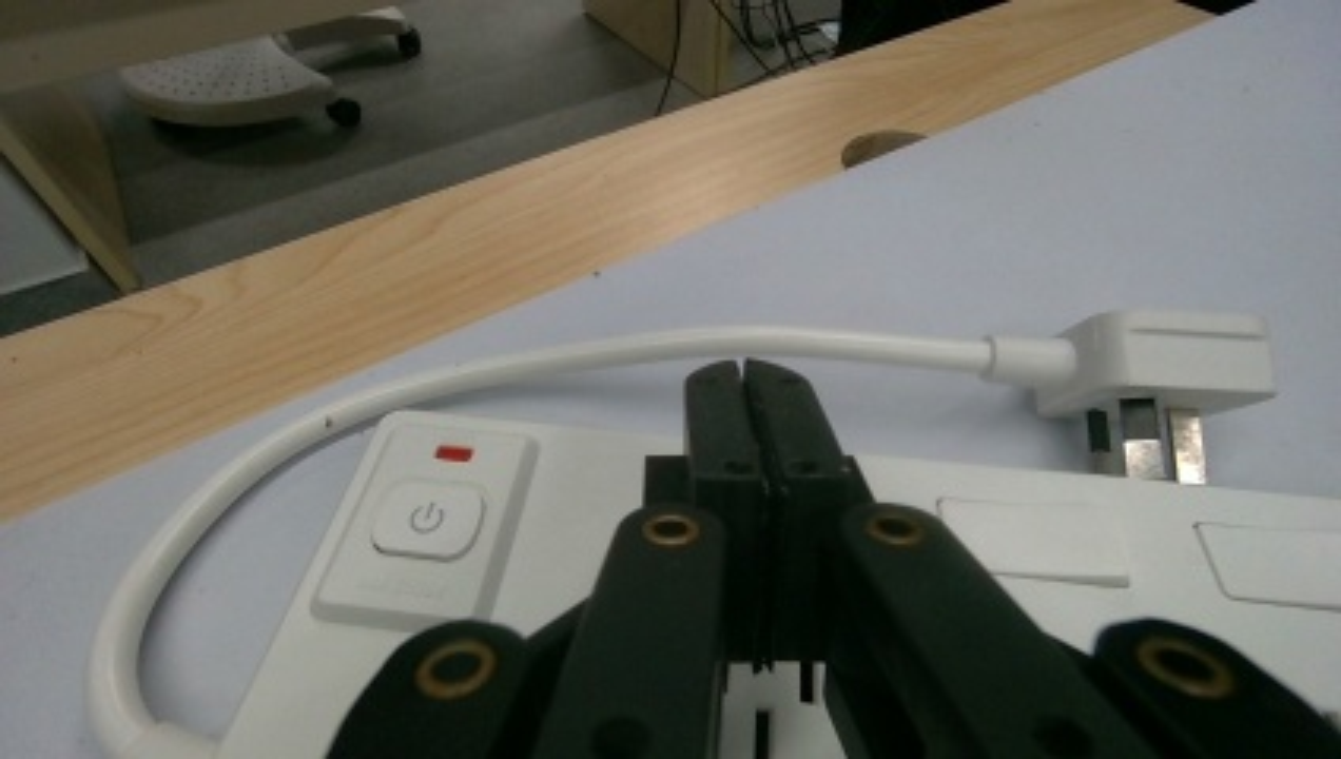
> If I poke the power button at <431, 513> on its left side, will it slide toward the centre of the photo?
yes
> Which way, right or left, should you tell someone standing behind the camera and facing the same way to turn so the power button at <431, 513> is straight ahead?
left
